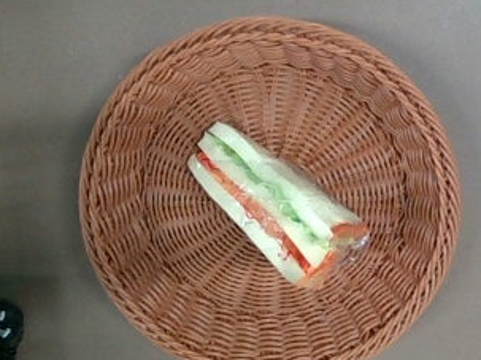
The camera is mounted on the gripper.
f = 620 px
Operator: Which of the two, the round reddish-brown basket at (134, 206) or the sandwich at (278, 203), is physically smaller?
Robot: sandwich
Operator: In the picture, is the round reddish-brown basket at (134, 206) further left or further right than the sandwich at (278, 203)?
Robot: left
